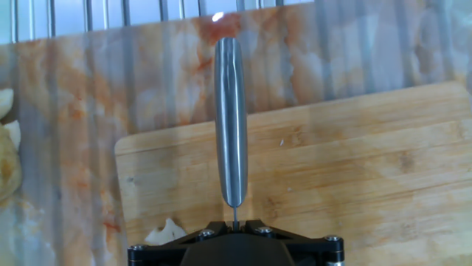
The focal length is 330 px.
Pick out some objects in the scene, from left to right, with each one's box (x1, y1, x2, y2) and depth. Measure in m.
1. white food piece: [0, 89, 13, 119], 0.331 m
2. yellow potato: [0, 126, 22, 201], 0.319 m
3. white food piece: [4, 120, 21, 151], 0.324 m
4. wooden cutting board: [116, 83, 472, 265], 0.309 m
5. white food piece: [145, 219, 187, 245], 0.311 m

